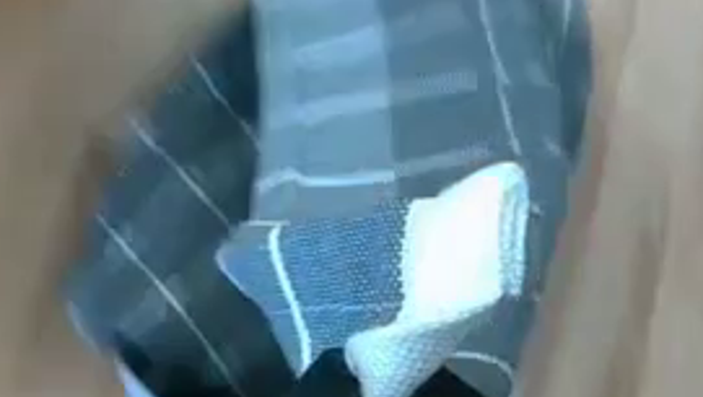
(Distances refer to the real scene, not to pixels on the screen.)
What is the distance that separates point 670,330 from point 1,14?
39.6 centimetres

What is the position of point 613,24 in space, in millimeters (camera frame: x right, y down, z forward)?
(158, -105, 525)

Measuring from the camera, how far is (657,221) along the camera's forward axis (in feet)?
1.60

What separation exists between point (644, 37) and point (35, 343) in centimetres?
39.3

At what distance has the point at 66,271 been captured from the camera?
0.40 m

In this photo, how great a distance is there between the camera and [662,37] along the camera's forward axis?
0.53 meters

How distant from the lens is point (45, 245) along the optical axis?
39.7 centimetres

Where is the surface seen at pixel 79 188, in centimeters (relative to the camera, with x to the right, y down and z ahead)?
(-13.6, -0.5, 41.0)

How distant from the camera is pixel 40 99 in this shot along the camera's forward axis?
16.49 inches

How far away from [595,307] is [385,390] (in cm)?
39.5

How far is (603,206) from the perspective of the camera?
48.3 centimetres

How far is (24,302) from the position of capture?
15.20 inches

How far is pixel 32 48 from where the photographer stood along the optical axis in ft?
1.40

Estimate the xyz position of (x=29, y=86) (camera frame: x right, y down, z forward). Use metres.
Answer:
(-0.164, -0.057, 0.420)

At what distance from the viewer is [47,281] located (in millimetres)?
392
